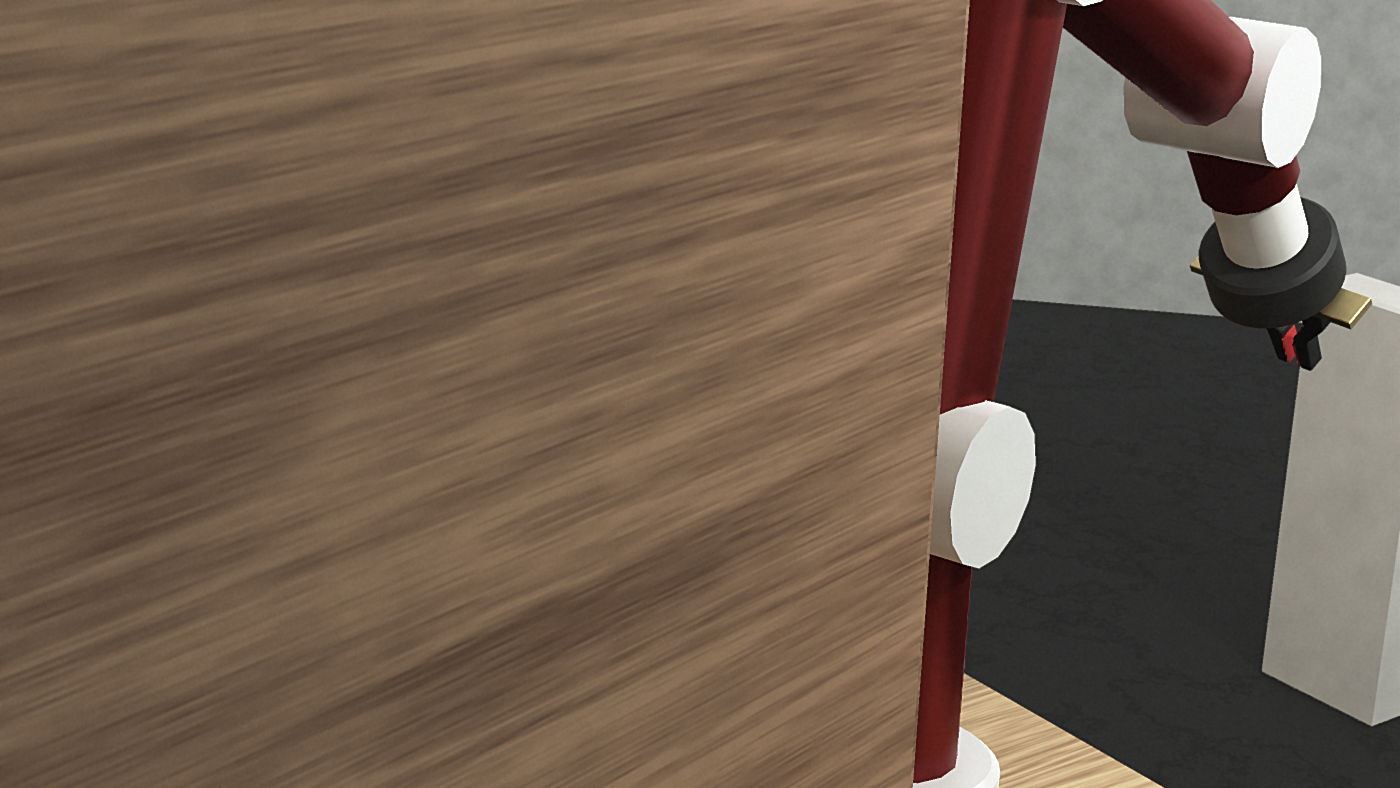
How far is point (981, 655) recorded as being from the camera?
110.06 inches

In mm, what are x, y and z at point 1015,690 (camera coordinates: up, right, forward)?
(-340, 362, 2711)

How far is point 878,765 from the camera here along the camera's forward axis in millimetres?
929

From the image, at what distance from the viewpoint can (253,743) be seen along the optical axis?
2.136 feet

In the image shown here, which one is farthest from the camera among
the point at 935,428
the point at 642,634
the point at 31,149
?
the point at 935,428

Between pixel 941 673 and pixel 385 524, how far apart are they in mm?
462

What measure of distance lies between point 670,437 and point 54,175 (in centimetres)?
26.6

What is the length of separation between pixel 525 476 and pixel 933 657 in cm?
40.2

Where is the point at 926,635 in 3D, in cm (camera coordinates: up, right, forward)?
(-10.9, 10.2, 106.8)

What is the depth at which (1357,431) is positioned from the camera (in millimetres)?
2595

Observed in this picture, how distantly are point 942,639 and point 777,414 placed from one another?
0.29 m

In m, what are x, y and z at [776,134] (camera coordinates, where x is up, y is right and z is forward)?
(0.085, 0.025, 0.776)

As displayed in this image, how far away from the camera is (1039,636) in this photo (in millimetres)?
2851

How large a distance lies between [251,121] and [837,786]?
0.41 m

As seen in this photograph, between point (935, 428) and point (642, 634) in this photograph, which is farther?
point (935, 428)

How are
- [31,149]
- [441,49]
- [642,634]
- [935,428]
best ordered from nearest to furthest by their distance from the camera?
1. [31,149]
2. [441,49]
3. [642,634]
4. [935,428]

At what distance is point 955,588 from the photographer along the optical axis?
1.07 m

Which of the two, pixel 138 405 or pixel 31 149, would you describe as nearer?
pixel 31 149

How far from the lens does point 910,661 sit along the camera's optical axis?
93.0 centimetres

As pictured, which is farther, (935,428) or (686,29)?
(935,428)

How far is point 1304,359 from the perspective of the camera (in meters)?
1.41

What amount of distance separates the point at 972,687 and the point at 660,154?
1.985 ft

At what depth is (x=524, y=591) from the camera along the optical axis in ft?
2.39
